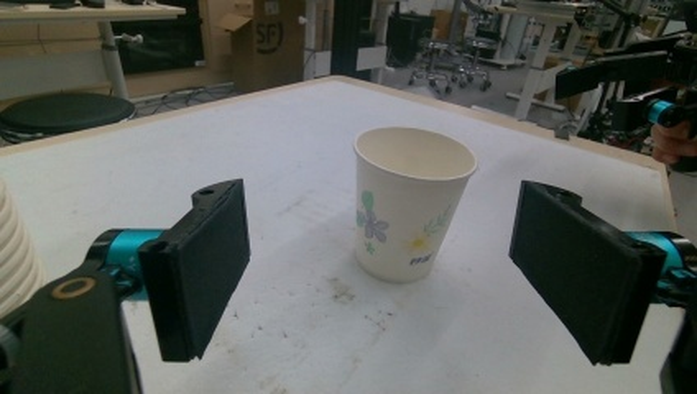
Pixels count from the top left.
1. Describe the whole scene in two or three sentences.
A paper cup with a floral print stands on a white tabletop with some dark smudges, between the two black jaws of a gripper. A ridged white stack is partly visible at the left edge, and more black equipment and a hand appear at the right. The background is a cluttered workspace with a cardboard box, a stool, desks and wheeled chairs.
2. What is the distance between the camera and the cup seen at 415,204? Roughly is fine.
Approximately 19 cm.
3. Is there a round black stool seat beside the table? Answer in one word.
Yes
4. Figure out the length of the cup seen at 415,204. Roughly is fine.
10 cm.
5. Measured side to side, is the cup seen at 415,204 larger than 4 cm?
Yes.
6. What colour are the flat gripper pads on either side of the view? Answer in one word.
Black
